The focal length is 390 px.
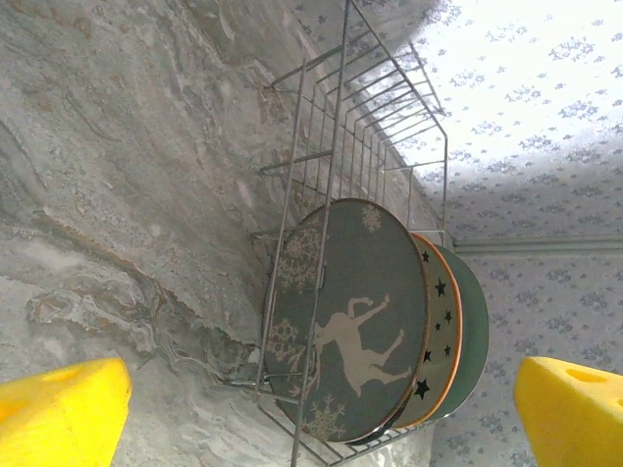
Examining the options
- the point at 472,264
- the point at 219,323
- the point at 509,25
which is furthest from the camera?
the point at 472,264

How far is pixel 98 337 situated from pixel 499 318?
887 millimetres

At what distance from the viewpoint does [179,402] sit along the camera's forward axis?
0.35 m

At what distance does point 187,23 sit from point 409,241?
29.9 centimetres

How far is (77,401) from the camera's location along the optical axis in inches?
3.00

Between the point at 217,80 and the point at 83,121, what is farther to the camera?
the point at 217,80

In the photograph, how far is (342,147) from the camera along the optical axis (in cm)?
57.0

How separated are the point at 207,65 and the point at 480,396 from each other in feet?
2.86

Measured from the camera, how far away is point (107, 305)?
0.30 m

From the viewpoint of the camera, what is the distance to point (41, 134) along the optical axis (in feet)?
0.89

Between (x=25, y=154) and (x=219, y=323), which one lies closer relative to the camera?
(x=25, y=154)

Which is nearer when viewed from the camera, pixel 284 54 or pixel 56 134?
pixel 56 134

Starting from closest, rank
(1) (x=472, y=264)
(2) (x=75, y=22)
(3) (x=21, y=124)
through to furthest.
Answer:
(3) (x=21, y=124), (2) (x=75, y=22), (1) (x=472, y=264)

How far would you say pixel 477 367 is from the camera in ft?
1.25

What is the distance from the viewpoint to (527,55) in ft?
1.66

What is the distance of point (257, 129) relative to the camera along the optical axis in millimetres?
444

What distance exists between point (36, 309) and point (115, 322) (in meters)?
0.06

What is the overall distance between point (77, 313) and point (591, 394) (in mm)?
313

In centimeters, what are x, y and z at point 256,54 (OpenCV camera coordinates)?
(-6.4, -20.9, 44.9)

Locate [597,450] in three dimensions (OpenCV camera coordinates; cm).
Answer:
(5.0, 3.8, 6.6)

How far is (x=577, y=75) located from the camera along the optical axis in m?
0.52

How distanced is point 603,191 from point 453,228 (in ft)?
1.08

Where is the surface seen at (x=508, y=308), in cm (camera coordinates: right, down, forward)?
(47.5, 18.1, 91.6)
